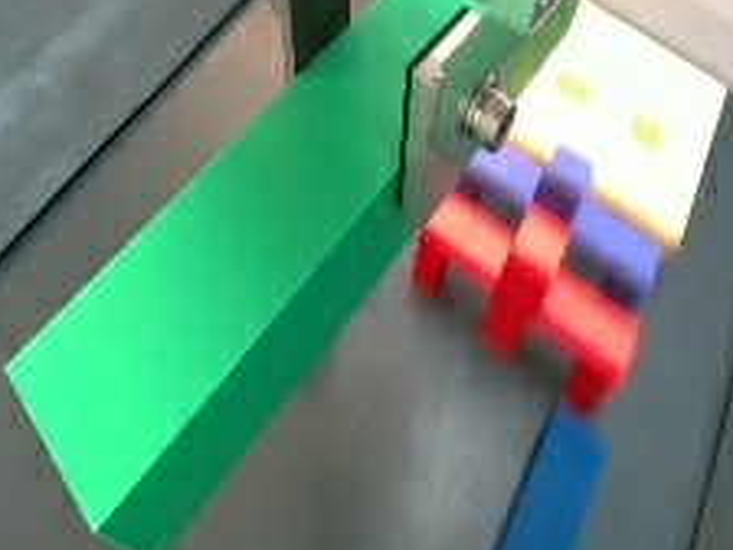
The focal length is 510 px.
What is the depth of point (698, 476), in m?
0.370
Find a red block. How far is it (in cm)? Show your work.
Pixel: (541, 243)
Edges: (498, 348), (552, 215)
Span in pixels = √((552 − 498)² + (348 − 215)²) = 144 px
True span ≈ 10.1 cm
Distance = focal length × true span ÷ span in pixels = 510 × 10.1 ÷ 144 = 35.8 cm
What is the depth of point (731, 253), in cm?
44.3
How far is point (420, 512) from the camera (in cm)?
36.3
